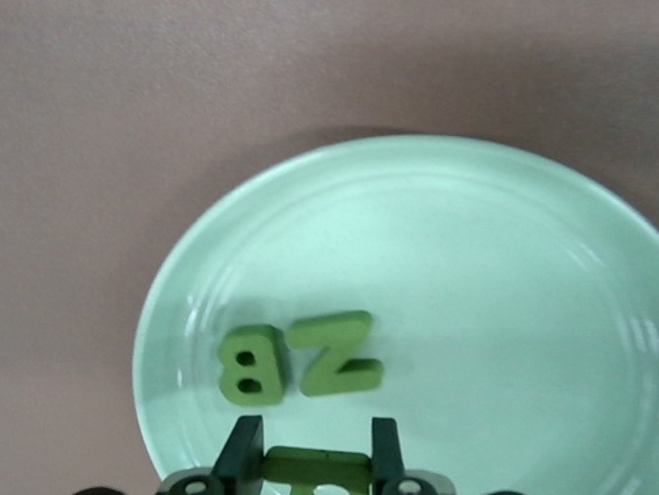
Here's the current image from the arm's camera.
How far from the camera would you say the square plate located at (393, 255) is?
No square plate in view

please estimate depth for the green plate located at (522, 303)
Approximately 18.2 centimetres

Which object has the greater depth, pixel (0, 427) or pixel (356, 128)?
Pixel (0, 427)

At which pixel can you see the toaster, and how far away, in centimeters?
Toaster not visible

